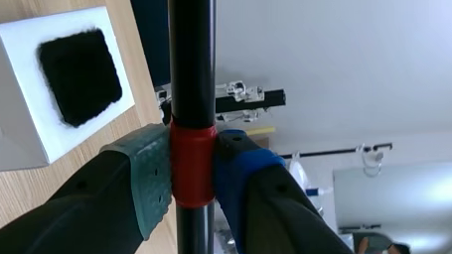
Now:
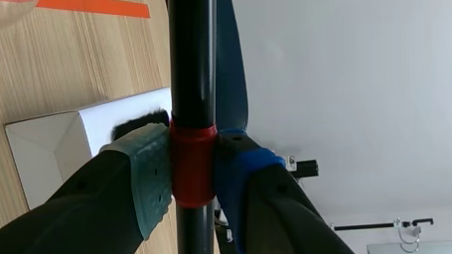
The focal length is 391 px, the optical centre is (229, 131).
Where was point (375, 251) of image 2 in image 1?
[339, 176]
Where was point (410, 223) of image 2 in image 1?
[371, 148]
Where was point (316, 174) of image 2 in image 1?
[283, 103]
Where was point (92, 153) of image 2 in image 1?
[15, 69]
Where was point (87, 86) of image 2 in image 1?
[16, 3]
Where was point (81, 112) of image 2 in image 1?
out of view
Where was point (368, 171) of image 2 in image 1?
[334, 100]
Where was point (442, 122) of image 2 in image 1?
[406, 50]
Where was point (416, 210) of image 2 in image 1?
[380, 137]
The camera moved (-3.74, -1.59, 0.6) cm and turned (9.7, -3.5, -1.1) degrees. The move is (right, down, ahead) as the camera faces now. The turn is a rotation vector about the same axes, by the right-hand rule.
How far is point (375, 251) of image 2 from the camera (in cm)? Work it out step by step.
Match in image 1: (339, 176)
Lens distortion: small
Corrected for the turn = (339, 176) rotated by (-9.7, 3.5, 1.1) degrees = (368, 249)
Parallax in x = 368 - 375 = -7 px, too small to triangulate
Depth by eye ≈ 229.8 cm
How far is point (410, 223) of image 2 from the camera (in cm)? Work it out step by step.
Match in image 1: (371, 148)
Lens distortion: small
Corrected for the turn = (371, 148) rotated by (-9.7, 3.5, 1.1) degrees = (401, 220)
Parallax in x = 401 - 410 = -9 px, too small to triangulate
Depth by eye ≈ 194.2 cm
